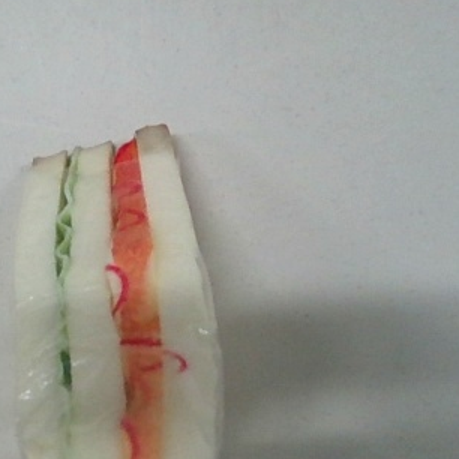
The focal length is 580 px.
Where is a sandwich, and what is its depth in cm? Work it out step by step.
Location: (117, 387)
Endpoints: (19, 385), (223, 381)
Apparent span = sqrt((223 - 19)^2 + (385 - 381)^2) = 204 px
Physical span: about 4.5 cm
Depth = focal length * physical span / apparent span = 580 * 4.5 / 204 = 12.8 cm
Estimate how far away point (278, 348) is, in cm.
20.3
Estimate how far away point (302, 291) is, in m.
0.200
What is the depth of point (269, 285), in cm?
20.0
